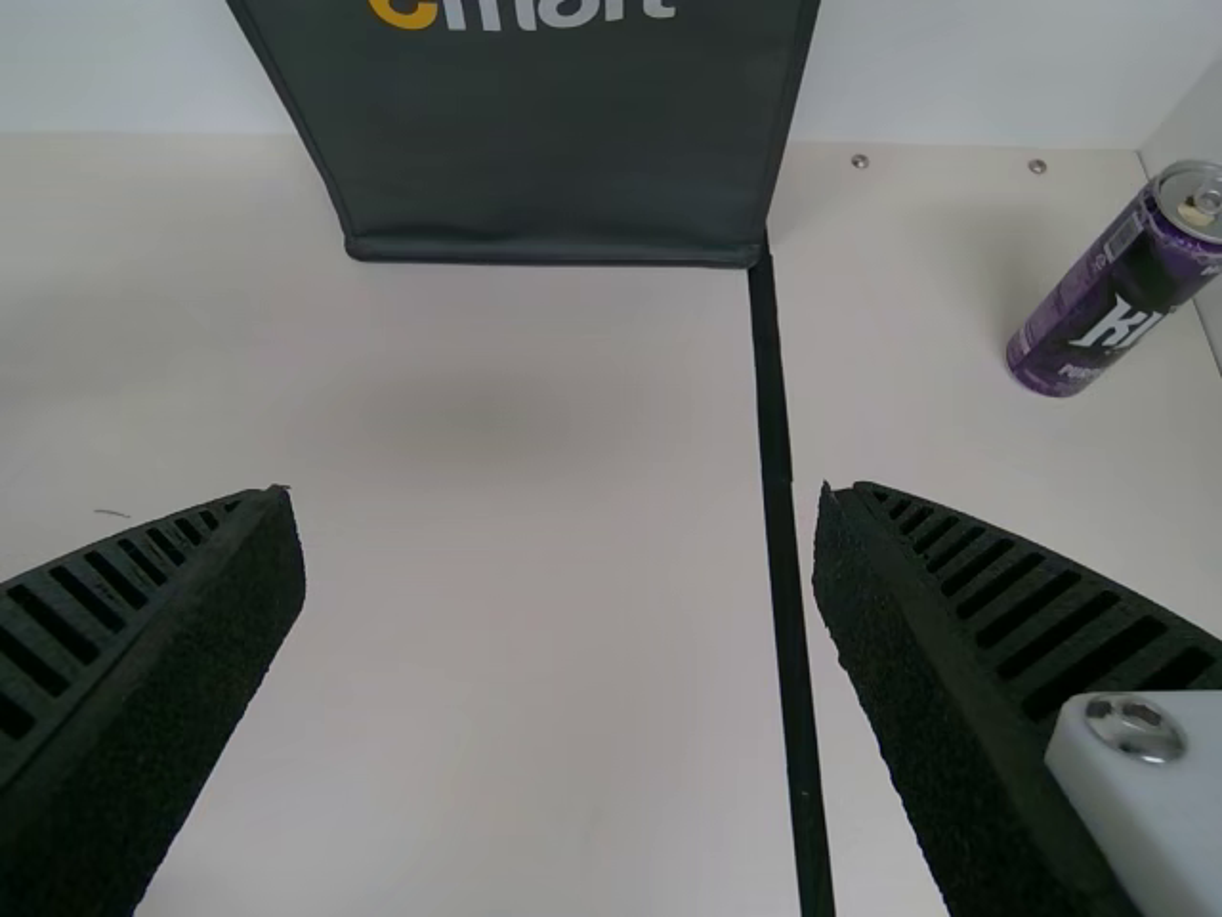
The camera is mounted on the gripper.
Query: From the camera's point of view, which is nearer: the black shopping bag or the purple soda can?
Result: the purple soda can
